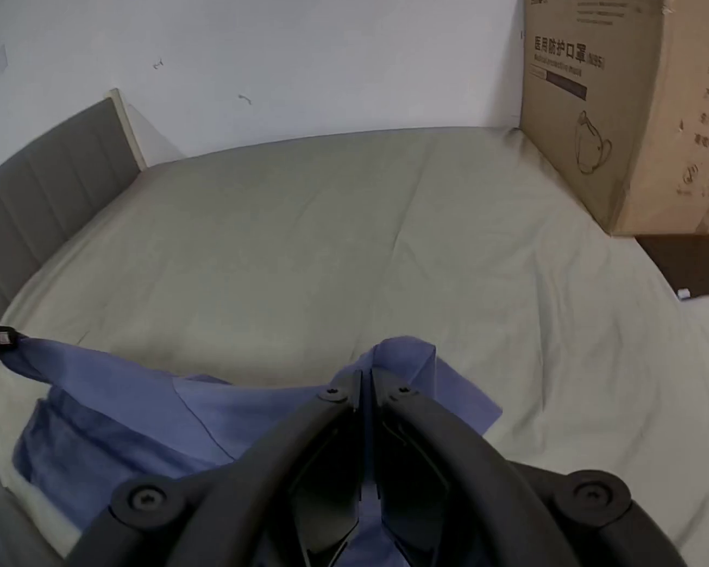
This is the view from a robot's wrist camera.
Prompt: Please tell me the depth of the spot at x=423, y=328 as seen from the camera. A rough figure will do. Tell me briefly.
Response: The depth is 0.37 m.

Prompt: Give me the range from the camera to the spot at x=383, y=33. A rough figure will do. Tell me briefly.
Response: 0.69 m from the camera.

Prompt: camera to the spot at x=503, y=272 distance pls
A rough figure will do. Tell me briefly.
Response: Maybe 0.41 m.

